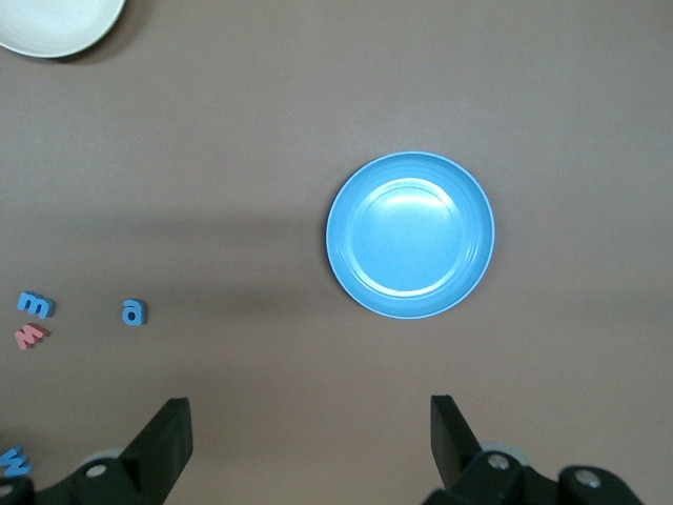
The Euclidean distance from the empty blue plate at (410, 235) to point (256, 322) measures 22.2 cm.
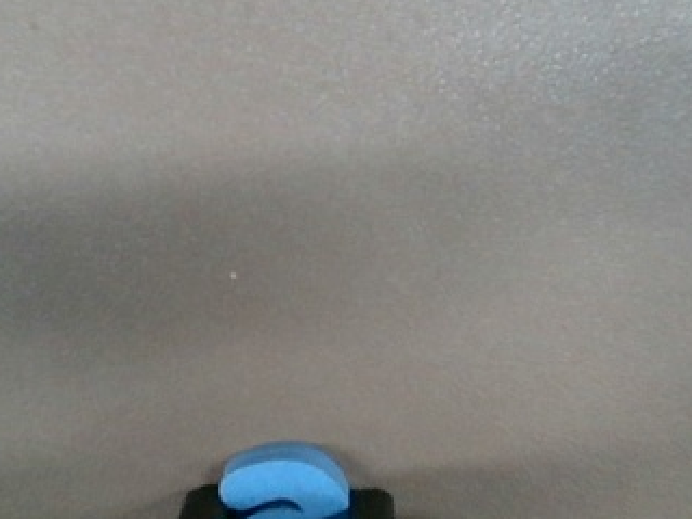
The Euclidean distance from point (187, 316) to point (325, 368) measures 2.7 cm.
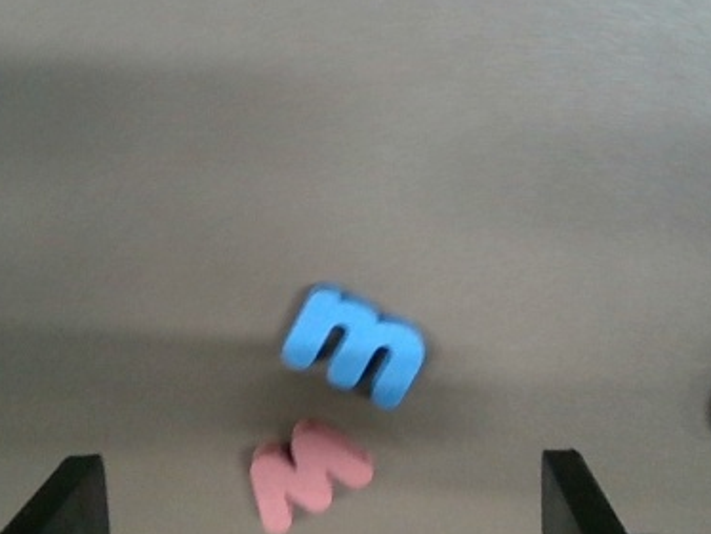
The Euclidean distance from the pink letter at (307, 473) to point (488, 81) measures 12.2 cm.
